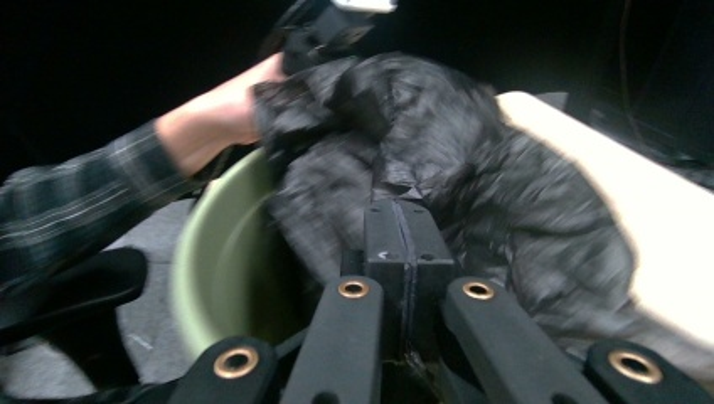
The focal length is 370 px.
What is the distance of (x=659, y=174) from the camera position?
0.467m

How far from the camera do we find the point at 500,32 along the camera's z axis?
127.1 cm

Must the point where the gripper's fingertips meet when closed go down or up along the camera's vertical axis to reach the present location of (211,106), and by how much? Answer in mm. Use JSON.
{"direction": "up", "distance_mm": 95}

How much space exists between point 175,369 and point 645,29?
6.130 feet

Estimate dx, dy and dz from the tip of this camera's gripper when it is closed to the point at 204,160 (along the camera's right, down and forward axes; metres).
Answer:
(-0.161, -0.048, 0.254)

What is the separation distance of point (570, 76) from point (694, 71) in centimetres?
37.1

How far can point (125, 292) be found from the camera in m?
0.432

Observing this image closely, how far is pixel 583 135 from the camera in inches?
21.64

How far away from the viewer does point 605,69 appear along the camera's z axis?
4.521ft

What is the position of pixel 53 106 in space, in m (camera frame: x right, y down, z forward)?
(-0.870, -0.272, 1.041)

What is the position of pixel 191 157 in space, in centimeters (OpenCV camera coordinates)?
(-16.3, -4.4, 36.0)

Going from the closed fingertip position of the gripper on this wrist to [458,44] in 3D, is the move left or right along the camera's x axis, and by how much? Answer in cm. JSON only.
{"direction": "right", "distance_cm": 34.2}

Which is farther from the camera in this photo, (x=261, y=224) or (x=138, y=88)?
(x=138, y=88)

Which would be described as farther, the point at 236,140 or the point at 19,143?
the point at 19,143

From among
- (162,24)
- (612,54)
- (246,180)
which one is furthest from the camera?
(612,54)

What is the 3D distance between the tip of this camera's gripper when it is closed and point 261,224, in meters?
0.153

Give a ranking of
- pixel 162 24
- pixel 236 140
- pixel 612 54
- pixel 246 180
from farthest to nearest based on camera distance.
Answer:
pixel 612 54 > pixel 162 24 > pixel 236 140 > pixel 246 180

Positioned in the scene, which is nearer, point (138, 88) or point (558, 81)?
point (138, 88)

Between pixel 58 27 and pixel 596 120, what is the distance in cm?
186.6

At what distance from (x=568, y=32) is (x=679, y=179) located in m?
1.136

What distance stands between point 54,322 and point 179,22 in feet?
2.849

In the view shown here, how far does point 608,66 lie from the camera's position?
1.370 metres

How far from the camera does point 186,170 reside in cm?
36.5

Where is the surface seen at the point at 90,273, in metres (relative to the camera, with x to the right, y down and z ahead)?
(-0.315, 0.085, 0.429)

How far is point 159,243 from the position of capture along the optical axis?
1.458 metres

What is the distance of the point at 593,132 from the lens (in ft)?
1.813

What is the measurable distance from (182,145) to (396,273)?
0.332 metres
